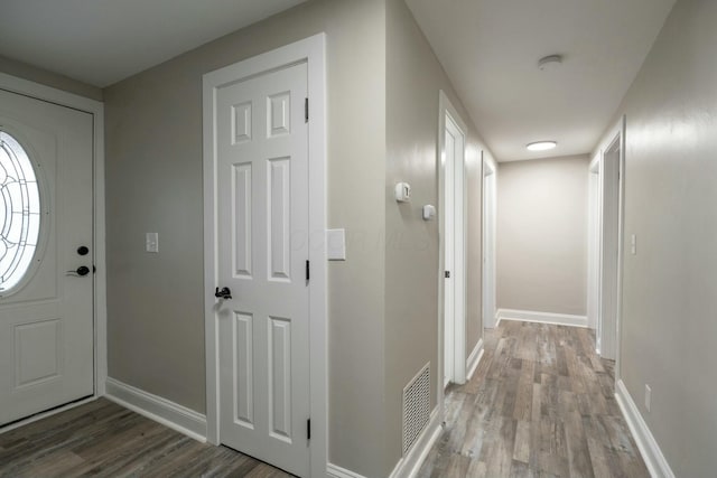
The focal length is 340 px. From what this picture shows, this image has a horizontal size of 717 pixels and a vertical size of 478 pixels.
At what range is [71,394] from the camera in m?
2.55

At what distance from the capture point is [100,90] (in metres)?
2.70

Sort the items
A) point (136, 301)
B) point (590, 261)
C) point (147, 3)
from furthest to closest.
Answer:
point (590, 261) > point (136, 301) > point (147, 3)

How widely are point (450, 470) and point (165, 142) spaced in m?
2.64

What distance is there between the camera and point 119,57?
2.24 meters

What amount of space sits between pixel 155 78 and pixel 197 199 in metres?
0.96

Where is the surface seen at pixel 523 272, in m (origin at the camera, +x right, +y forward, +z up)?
(2.51, 5.21, -0.51)

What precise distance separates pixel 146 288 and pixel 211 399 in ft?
3.11

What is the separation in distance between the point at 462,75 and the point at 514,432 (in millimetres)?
2459

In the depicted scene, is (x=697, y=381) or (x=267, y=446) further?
(x=267, y=446)

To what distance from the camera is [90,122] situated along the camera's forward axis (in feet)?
8.69

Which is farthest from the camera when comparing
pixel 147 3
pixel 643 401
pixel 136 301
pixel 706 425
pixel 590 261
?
pixel 590 261

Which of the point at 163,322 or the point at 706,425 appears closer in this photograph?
the point at 706,425

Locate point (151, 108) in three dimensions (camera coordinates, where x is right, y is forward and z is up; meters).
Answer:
(-1.43, 2.37, 0.91)

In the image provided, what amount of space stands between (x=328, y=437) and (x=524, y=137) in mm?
3744

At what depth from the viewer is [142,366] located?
246 centimetres

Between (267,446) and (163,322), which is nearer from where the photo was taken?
(267,446)

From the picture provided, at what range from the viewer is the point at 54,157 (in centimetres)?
247

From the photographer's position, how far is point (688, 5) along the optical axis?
1.53m

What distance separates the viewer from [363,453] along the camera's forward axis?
156 cm

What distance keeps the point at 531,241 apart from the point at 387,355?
14.4 ft

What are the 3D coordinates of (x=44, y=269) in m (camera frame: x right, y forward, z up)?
(-2.22, 2.42, -0.21)

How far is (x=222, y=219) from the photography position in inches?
78.9
